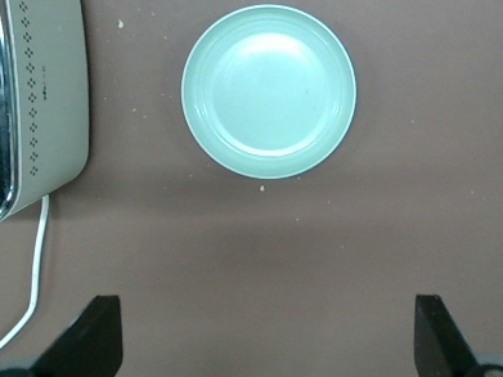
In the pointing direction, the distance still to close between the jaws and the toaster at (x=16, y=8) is 0.266 metres.
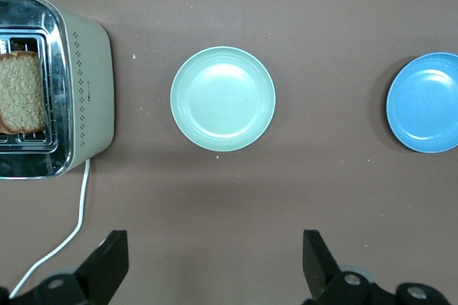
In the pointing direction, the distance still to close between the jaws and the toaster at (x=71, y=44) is 0.260 metres.
